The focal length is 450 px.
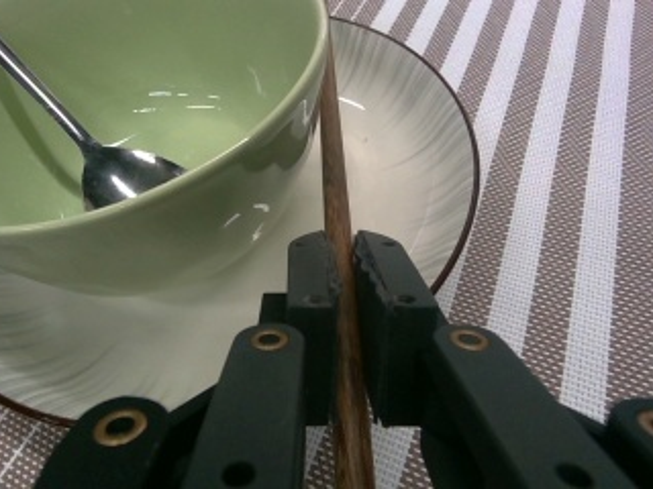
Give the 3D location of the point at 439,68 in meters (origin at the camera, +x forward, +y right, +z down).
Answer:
(0.216, 0.054, -0.085)

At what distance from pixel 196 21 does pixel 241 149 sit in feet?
0.317

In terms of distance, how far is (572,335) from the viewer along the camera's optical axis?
138 millimetres

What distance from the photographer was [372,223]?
0.157 metres

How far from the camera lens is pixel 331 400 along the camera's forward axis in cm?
7.5

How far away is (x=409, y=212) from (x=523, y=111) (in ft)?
0.281

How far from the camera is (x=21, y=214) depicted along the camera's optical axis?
13.9 cm

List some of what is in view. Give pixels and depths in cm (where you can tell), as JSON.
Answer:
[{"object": "plate", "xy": [403, 153], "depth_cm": 16.7}, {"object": "brown chopstick", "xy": [333, 174]}, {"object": "spoon", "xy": [80, 143], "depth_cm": 13.7}]

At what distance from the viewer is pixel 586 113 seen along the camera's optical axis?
192 millimetres

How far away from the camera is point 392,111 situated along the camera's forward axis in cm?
17.6

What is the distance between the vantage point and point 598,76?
0.674 ft

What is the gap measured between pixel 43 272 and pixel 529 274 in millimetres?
141

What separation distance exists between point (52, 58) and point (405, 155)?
0.430ft

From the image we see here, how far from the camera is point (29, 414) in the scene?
0.100m

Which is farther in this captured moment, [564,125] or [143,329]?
[564,125]

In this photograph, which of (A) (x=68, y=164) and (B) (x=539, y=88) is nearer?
(A) (x=68, y=164)

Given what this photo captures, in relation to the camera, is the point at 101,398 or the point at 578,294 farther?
the point at 578,294

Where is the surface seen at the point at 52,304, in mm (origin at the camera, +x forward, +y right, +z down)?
(141, -91, 20)
